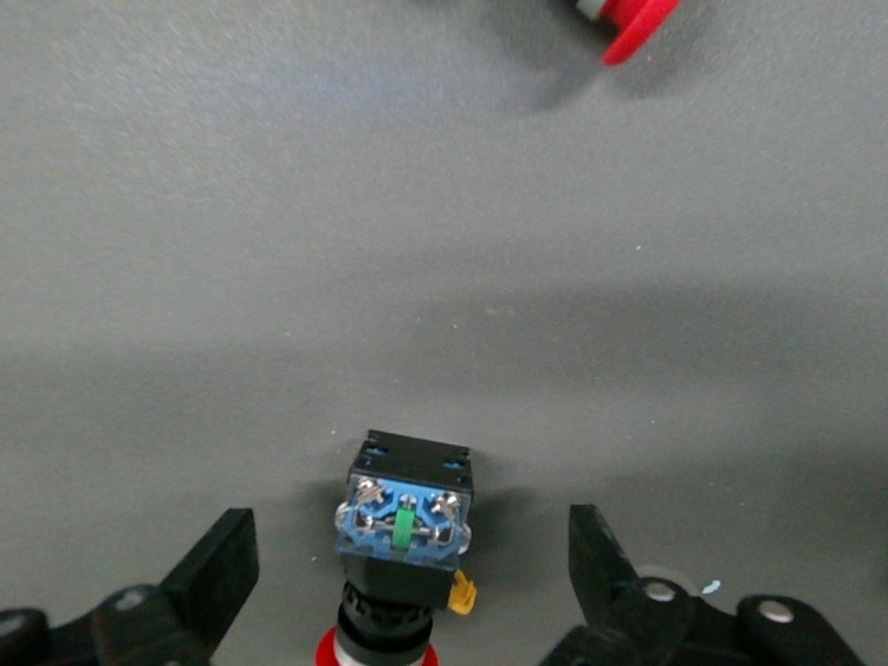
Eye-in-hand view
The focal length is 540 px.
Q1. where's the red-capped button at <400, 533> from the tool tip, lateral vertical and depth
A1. left: 0.1 inches, up: 0.4 inches, back: 0.7 inches

